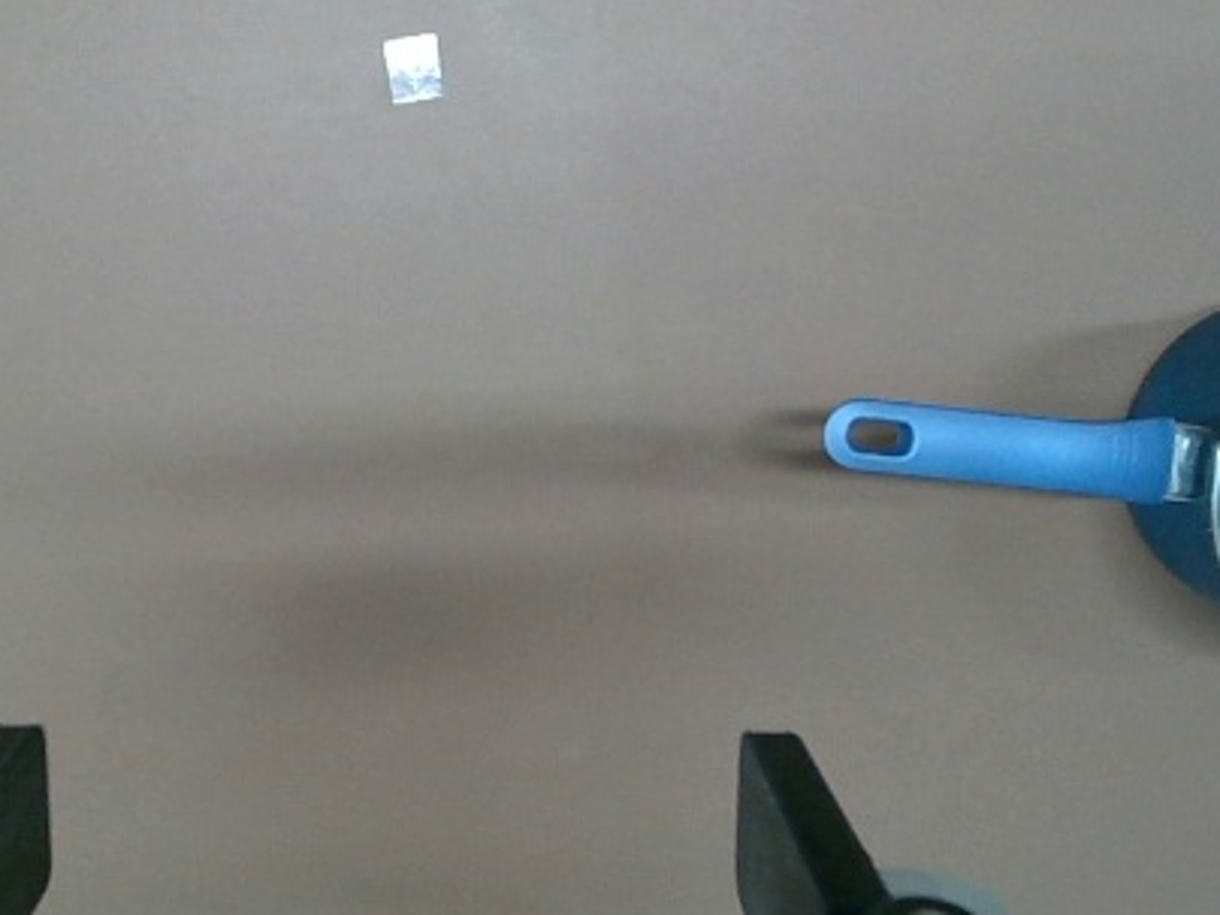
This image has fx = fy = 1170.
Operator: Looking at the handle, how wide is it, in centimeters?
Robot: 3.0 cm wide.
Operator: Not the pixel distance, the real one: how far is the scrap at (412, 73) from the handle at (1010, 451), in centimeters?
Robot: They're about 31.4 cm apart.
